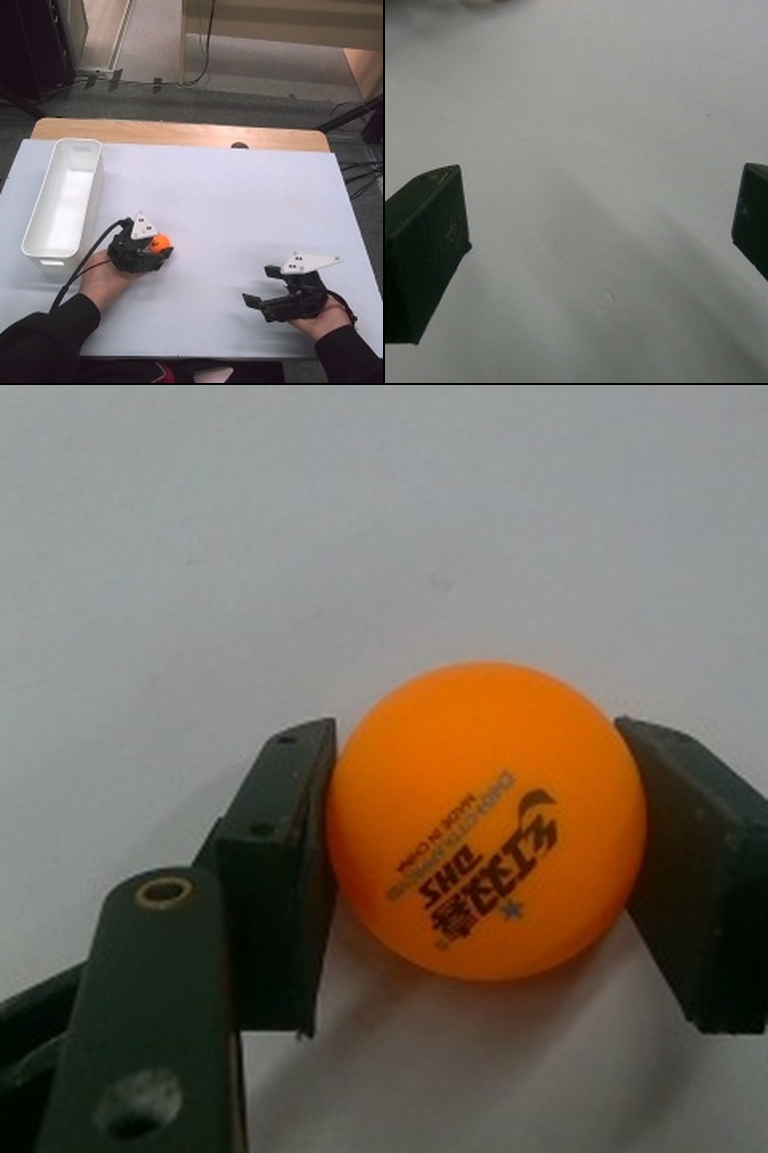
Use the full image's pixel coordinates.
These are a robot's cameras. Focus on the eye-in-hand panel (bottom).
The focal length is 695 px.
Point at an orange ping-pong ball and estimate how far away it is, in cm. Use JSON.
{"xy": [484, 821], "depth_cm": 6.2}
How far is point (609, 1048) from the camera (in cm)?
9.4
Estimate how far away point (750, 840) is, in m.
0.067
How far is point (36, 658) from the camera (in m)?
0.128
